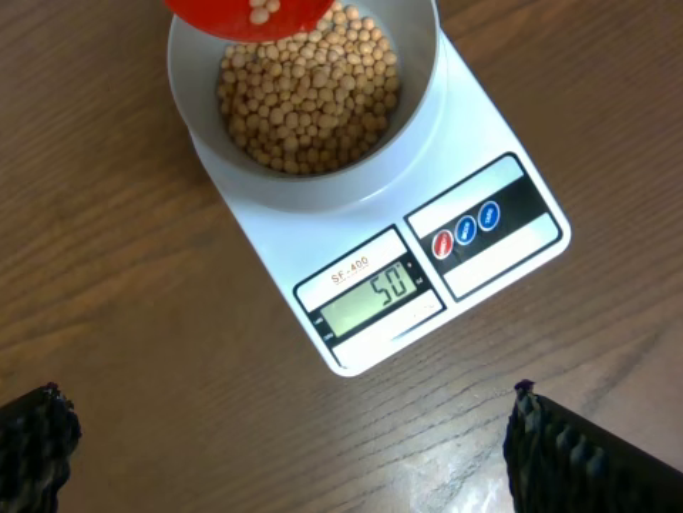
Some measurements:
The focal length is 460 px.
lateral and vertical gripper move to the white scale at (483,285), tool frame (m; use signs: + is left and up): [-0.104, -0.052]
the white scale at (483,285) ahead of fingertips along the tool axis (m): 0.149
